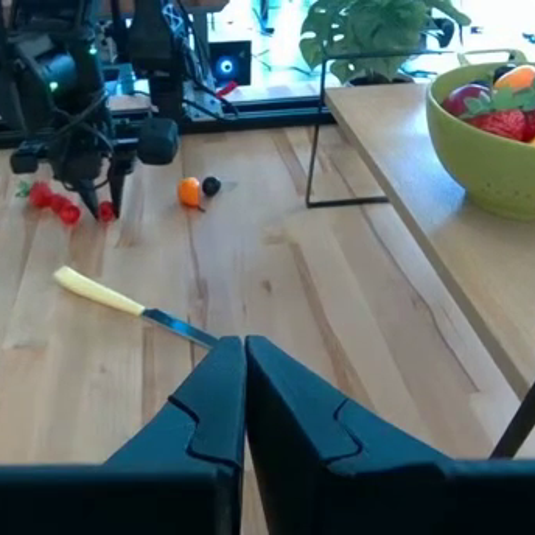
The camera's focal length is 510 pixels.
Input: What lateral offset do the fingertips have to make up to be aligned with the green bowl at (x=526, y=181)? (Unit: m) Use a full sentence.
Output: The side-to-side move that centers the gripper on the green bowl at (x=526, y=181) is 0.177 metres right.
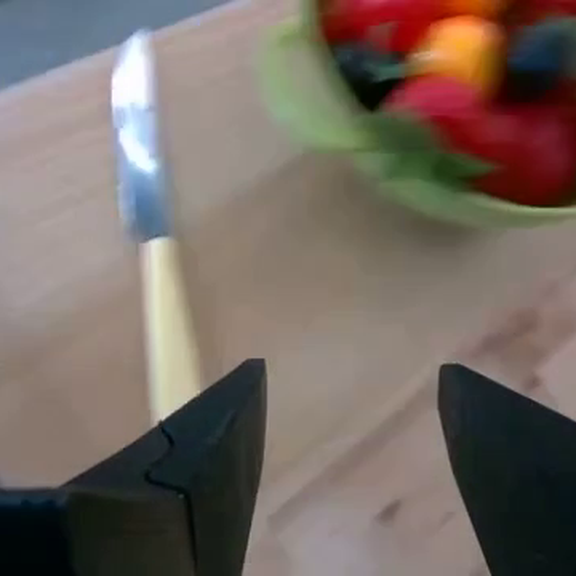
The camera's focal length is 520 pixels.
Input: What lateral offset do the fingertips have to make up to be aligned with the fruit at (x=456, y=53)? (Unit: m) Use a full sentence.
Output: The side-to-side move that centers the gripper on the fruit at (x=456, y=53) is 0.038 metres right.
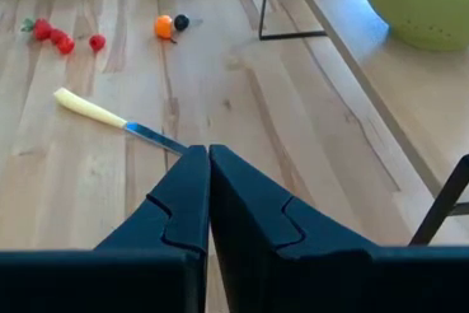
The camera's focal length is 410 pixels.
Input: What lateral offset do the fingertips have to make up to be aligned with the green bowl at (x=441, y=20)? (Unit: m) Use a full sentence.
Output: The side-to-side move that centers the gripper on the green bowl at (x=441, y=20) is 0.180 metres right.
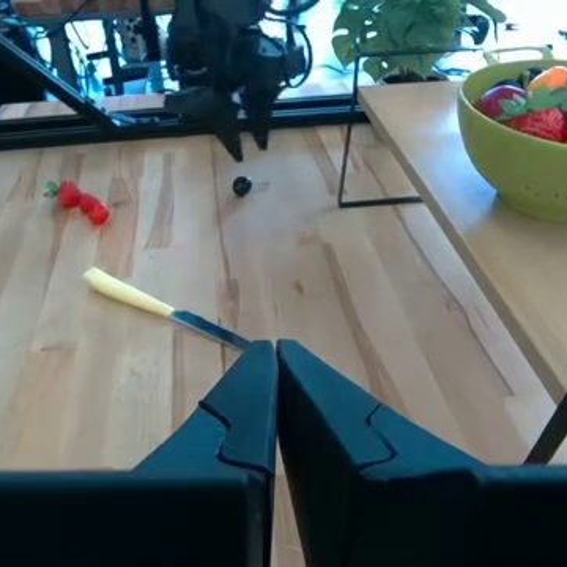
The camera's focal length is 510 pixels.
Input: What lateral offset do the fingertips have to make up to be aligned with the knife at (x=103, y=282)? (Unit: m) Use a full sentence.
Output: The side-to-side move that centers the gripper on the knife at (x=103, y=282) is 0.144 metres left.
